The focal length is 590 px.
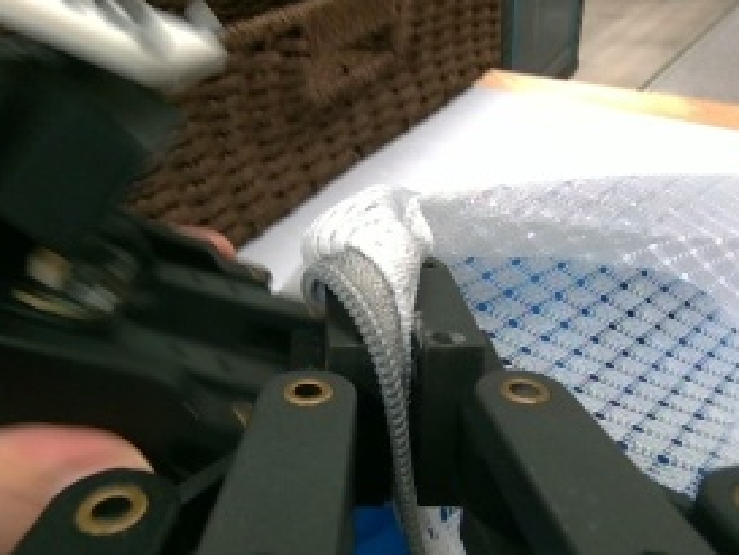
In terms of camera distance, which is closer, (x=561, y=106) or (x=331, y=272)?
(x=331, y=272)

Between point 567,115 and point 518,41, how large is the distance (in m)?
1.477

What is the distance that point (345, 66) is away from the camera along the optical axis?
0.371 m

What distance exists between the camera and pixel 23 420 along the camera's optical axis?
10.6cm

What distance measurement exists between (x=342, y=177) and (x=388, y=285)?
0.311 metres

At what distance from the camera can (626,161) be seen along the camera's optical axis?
367mm

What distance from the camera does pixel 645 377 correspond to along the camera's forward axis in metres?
0.172

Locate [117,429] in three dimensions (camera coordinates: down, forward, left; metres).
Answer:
(0.029, 0.111, 0.049)

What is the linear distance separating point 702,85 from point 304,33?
2092mm

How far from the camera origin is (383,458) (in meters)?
0.081

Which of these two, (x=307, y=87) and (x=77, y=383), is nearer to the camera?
(x=77, y=383)

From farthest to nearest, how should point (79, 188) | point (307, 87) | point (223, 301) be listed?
point (307, 87) → point (223, 301) → point (79, 188)

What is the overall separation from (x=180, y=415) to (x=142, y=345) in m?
0.019

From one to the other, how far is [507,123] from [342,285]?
0.370 meters

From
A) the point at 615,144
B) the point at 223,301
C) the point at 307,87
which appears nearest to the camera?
the point at 223,301

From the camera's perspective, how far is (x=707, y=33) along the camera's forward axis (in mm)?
2371

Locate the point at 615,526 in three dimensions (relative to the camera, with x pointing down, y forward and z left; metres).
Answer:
(0.021, 0.051, -0.021)

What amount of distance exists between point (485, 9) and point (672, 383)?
14.59 inches

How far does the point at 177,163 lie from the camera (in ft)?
0.935

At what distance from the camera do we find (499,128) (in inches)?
16.65

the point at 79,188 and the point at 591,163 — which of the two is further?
the point at 591,163

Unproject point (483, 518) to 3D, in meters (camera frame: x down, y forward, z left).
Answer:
(0.029, 0.070, -0.013)

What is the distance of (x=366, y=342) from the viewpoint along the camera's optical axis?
0.083 metres
